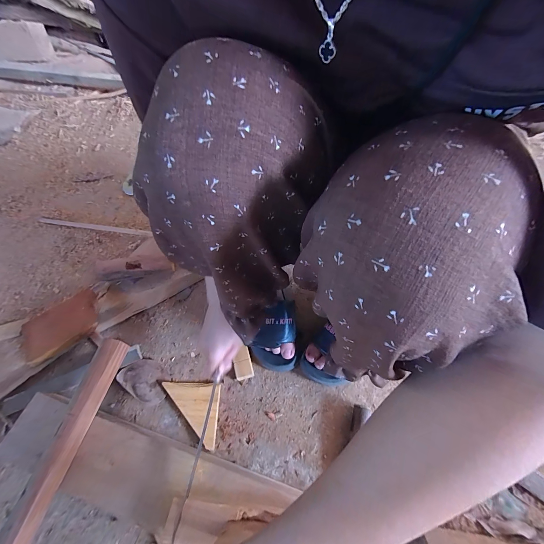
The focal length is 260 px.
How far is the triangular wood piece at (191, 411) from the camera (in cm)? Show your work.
Edge pixels: (208, 383), (209, 451)
True span: about 12.7 cm
Apparent span = sqrt((209 - 208)^2 + (451 - 383)^2) = 68 px
Depth = focal length * true span / apparent span = 260 * 12.7 / 68 = 48.6 cm
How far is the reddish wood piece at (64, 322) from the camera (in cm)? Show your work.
Edge pixels: (21, 350), (96, 308)
True span: about 18.2 cm
Apparent span = sqrt((96 - 21)^2 + (350 - 308)^2) = 86 px
Depth = focal length * true span / apparent span = 260 * 18.2 / 86 = 55.0 cm
